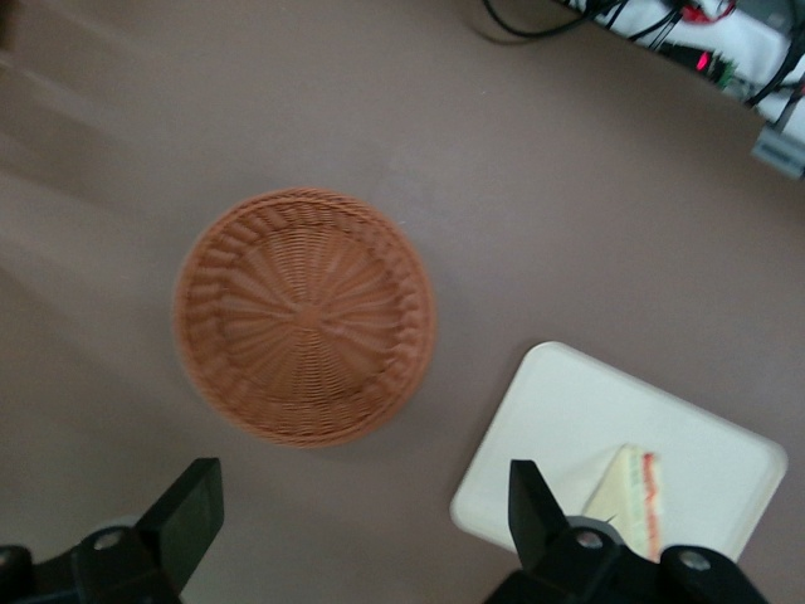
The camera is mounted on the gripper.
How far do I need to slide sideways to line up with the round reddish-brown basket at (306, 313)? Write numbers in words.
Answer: ten centimetres left
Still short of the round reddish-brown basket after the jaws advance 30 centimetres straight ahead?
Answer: yes
